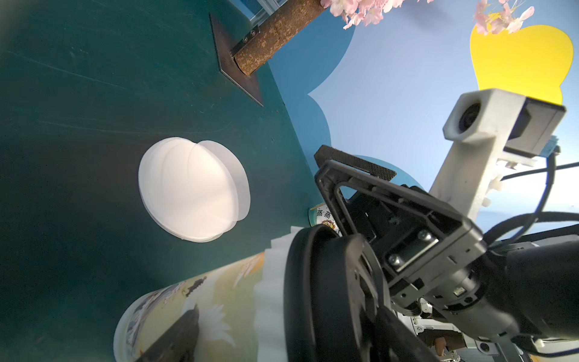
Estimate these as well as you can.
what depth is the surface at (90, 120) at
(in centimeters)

approximately 17.1 cm

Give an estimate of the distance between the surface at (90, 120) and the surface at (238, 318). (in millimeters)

approximately 202 mm

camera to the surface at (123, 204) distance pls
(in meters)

approximately 0.175 m

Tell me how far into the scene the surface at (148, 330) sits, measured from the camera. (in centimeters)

approximately 12.2 cm

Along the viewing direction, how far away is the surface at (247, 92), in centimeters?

approximately 41.9 cm

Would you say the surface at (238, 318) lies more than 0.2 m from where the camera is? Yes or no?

no

